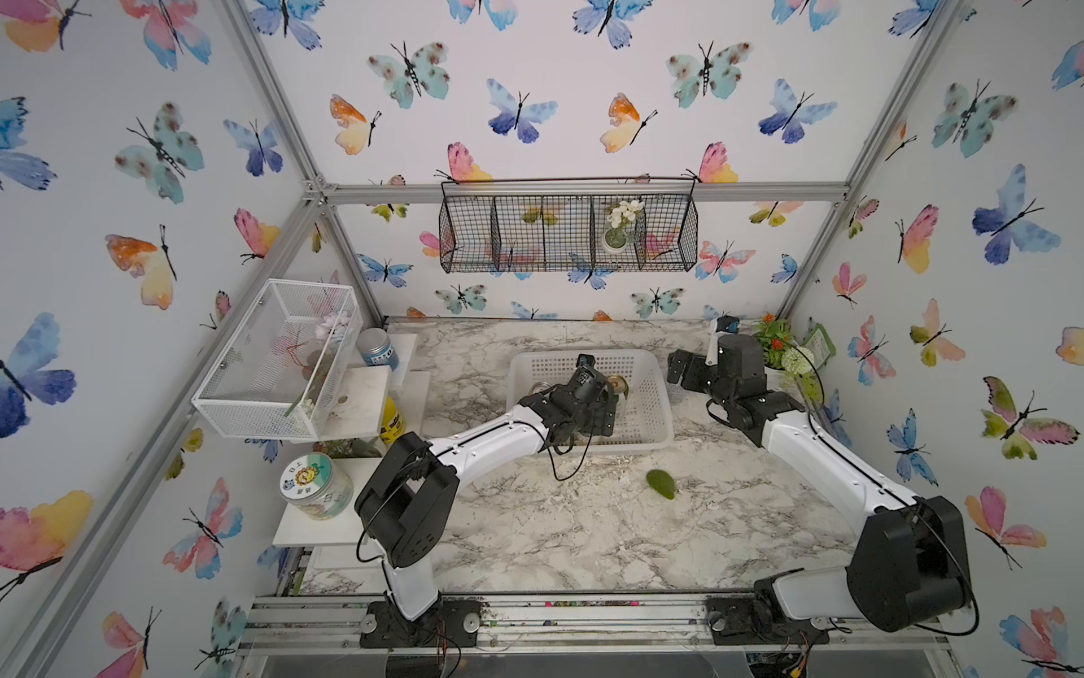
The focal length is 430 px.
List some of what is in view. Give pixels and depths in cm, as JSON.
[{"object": "green picture frame", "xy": [820, 341], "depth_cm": 110.4}, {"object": "white potted flower plant", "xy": [782, 357], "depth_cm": 96.2}, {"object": "green leaf", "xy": [663, 484], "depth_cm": 91.1}]
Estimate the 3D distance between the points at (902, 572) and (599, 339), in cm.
84.7
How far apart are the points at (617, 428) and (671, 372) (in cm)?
26.4
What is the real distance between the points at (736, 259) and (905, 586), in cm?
85.2
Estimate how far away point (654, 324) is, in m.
1.227
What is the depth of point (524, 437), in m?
0.589
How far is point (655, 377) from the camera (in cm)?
98.8
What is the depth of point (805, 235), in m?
1.065
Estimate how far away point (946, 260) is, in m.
0.769
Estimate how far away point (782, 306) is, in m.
1.225
